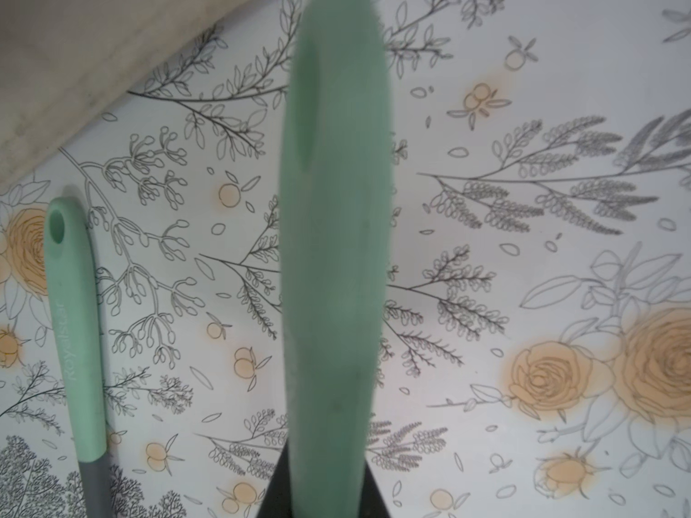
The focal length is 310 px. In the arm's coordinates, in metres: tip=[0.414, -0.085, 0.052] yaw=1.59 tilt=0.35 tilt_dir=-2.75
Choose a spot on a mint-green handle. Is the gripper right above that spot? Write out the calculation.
Mint-green handle: pixel (70, 274)
Where the gripper would land: (328, 385)
Error right in the image ~ -0.110 m
Error up in the image ~ 0.044 m
Image right, in the arm's axes = (cos(yaw), sin(yaw)) = (cos(1.59), sin(1.59)) = (-0.019, 1.000)
Image up, in the arm's axes = (-sin(yaw), cos(yaw)) = (-1.000, -0.019)
Move = error right * image right + error up * image up = -0.110 * (-0.019, 1.000) + 0.044 * (-1.000, -0.019) = (-0.042, -0.111) m
Target = tip + move = (0.414, -0.085) + (-0.042, -0.111) = (0.372, -0.196) m
Distance to move = sqrt((-0.042)**2 + (-0.111)**2) = 0.119 m
Lined up (within 0.02 m)? 0.119 >= 0.02, so no
